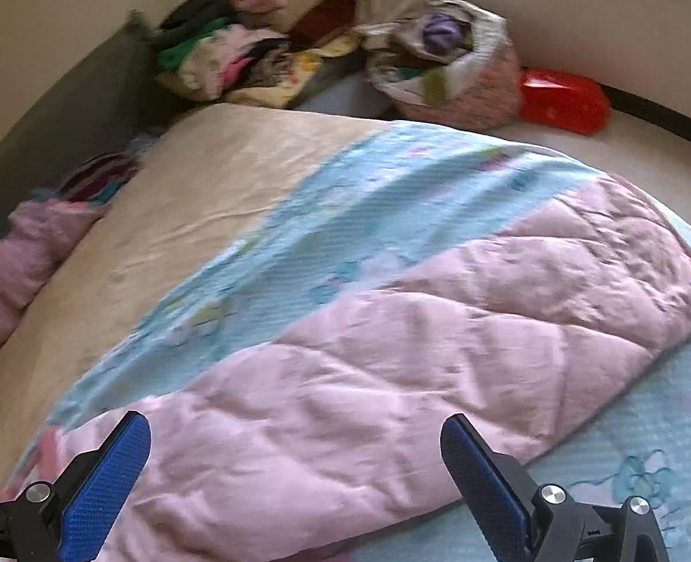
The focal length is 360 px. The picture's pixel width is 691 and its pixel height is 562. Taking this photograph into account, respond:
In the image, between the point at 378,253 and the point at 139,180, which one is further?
the point at 139,180

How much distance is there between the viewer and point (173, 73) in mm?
1215

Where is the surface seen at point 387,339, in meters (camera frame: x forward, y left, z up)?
(0.234, -0.028, -0.038)

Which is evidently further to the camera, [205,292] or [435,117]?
[435,117]

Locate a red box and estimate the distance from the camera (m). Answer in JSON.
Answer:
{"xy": [560, 100], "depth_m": 0.990}

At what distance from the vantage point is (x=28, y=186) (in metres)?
1.18

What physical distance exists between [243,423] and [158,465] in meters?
0.09

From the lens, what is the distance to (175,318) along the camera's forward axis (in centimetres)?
38.2

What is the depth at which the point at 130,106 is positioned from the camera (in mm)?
1339

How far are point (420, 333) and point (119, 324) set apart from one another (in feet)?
1.54

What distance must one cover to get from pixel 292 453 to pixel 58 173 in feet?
5.86

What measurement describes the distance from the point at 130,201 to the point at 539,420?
106.8 cm

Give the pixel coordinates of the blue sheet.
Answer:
[650,459]

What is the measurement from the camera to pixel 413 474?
6.60 inches

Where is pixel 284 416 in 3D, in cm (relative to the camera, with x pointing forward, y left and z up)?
(21.4, 3.7, -8.6)

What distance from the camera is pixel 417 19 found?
1.07 m

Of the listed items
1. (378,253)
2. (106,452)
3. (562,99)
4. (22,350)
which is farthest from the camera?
(562,99)

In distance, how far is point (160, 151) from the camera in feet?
3.64

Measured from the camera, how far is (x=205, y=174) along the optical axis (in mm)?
700
